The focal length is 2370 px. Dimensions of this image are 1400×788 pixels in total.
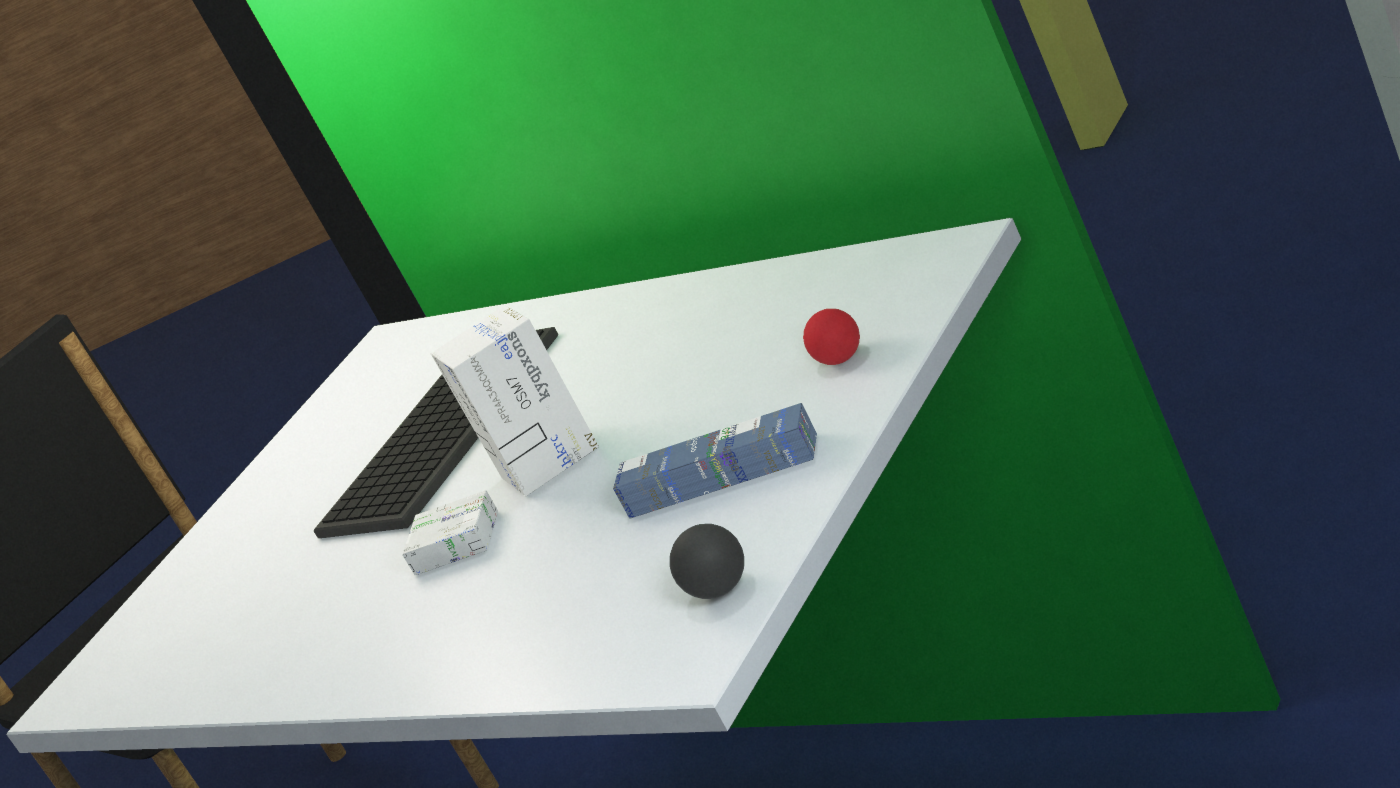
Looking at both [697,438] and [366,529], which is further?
[366,529]

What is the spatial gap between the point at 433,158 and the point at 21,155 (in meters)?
3.099

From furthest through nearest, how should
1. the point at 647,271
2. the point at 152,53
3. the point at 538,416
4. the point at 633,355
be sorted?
the point at 152,53 > the point at 647,271 > the point at 633,355 > the point at 538,416

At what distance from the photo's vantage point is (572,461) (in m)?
2.443

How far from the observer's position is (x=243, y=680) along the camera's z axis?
2.361 meters

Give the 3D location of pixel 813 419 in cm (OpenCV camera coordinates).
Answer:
(11.0, 2.5, 230.2)

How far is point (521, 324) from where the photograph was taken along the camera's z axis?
2380mm

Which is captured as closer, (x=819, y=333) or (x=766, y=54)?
(x=819, y=333)

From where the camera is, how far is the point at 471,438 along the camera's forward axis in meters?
2.587

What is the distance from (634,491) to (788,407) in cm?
16.9

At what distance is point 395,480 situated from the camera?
2.558 meters

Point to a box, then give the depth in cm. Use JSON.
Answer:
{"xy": [716, 460], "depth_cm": 224.8}

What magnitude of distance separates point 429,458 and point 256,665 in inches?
12.54

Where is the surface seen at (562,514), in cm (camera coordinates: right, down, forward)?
(-13.7, 12.0, 236.3)

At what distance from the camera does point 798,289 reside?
256.3cm

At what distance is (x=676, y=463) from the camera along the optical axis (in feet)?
7.426

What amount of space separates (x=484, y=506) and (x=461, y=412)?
0.256 meters

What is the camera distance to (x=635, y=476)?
7.472 ft
